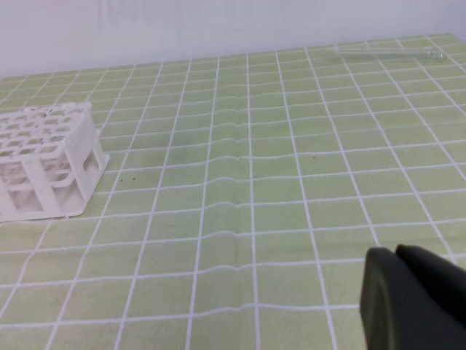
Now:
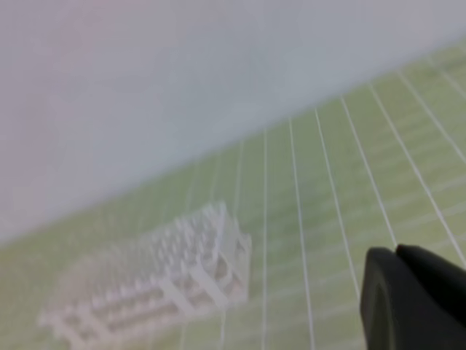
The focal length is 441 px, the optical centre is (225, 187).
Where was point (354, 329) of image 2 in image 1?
[185, 261]
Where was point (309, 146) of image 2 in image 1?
[200, 90]
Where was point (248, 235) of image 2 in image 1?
[107, 154]
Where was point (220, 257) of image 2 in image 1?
[63, 156]
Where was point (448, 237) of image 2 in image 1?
[302, 197]
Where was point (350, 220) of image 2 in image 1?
[217, 163]
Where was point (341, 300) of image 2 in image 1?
[182, 232]
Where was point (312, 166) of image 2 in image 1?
[197, 108]
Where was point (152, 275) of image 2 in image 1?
out of view
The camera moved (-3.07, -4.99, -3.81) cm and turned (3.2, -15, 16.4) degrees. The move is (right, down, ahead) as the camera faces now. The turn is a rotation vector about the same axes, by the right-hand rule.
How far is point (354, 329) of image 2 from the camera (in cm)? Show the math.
Same point in image 1: (185, 261)
Lens distortion: small
Without the rotation = (185, 261) rotated by (-3.2, 15, -16.4) degrees = (327, 280)
Disparity in y = 280 - 329 = -49 px
Pixels from centre = 280 - 187 = 93 px
Depth = (focal length * move down - pixels from centre * move ahead) / disparity = (441 * (-4.99) - 93 * (-3.81)) / (-49) = (-2200.59 - (-354.33)) / (-49) = -1846.26 / (-49) = 37.7 cm
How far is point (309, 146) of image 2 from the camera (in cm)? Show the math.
Same point in image 1: (200, 90)
Lens distortion: small
Without the rotation = (200, 90) rotated by (-3.2, 15, -16.4) degrees = (292, 109)
Disparity in y = 109 - 146 = -37 px
Pixels from centre = 109 - 187 = -78 px
Depth = (focal length * move down - pixels from centre * move ahead) / disparity = (441 * (-4.99) - (-78) * (-3.81)) / (-37) = (-2200.59 - 297.18) / (-37) = -2497.77 / (-37) = 67.5 cm
